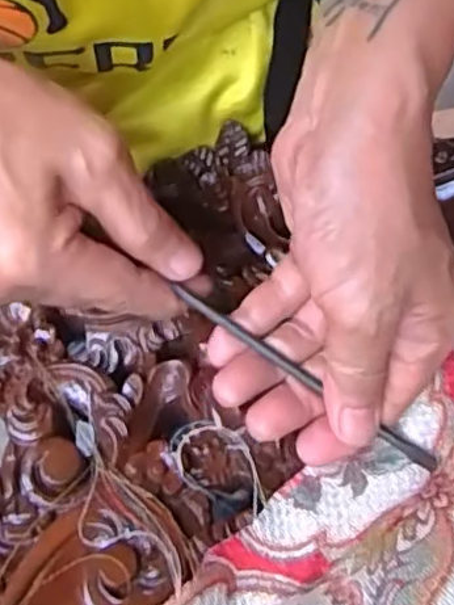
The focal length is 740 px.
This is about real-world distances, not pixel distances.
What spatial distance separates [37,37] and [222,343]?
145mm

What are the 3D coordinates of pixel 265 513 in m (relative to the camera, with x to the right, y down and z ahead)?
(0.015, 0.083, 0.296)

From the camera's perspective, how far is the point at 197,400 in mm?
333

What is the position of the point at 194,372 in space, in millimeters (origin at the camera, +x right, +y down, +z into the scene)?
(-14, 31, 335)

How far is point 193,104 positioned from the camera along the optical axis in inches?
14.92

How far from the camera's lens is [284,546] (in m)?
0.293

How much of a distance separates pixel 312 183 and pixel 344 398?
0.290 feet

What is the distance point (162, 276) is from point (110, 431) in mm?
71

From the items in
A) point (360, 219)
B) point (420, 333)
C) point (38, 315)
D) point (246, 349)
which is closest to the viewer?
point (360, 219)

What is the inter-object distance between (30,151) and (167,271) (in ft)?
0.241

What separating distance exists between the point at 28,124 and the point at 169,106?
12.5 cm

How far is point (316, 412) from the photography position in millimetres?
305

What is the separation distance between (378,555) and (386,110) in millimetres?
152

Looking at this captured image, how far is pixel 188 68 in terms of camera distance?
374 millimetres

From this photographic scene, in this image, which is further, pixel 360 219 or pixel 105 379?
pixel 105 379

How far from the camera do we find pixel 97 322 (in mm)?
347

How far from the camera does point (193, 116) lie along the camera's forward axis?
1.255 feet

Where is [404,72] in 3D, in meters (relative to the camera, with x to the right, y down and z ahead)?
(0.060, -0.077, 0.243)

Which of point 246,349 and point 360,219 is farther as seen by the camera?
point 246,349

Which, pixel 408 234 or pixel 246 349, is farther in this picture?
pixel 246 349

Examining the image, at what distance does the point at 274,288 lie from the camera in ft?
1.043

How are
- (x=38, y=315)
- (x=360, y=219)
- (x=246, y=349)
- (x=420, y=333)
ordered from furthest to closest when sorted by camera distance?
(x=38, y=315), (x=246, y=349), (x=420, y=333), (x=360, y=219)

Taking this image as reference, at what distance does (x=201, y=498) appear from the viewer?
312 mm
